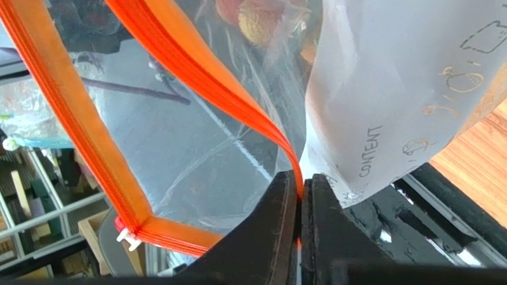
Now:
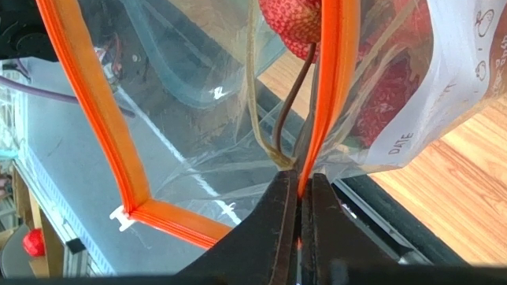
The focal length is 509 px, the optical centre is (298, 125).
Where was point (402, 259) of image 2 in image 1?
[465, 249]
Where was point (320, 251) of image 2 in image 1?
on the gripper
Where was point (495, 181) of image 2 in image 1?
out of view
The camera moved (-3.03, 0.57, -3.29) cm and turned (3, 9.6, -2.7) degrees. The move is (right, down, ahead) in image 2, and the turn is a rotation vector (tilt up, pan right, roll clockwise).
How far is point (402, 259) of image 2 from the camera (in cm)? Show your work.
Match in image 1: (465, 249)
Lens distortion: small
Corrected for the turn = (465, 249) rotated by (-3, -9.6, 2.7) degrees = (370, 278)
Disparity in x = 370 − 402 = -32 px
Pixels from centre = 370 − 298 = 72 px
Depth = (focal length × move right − pixels from centre × move ahead) / disparity = (509 × (-3.03) − 72 × (-3.29)) / (-32) = (-1542.27 − (-236.88)) / (-32) = -1305.39 / (-32) = 40.8 cm
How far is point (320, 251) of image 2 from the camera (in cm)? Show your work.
Match in image 1: it moves with the camera, so can't triangulate
Depth ≈ 8.8 cm
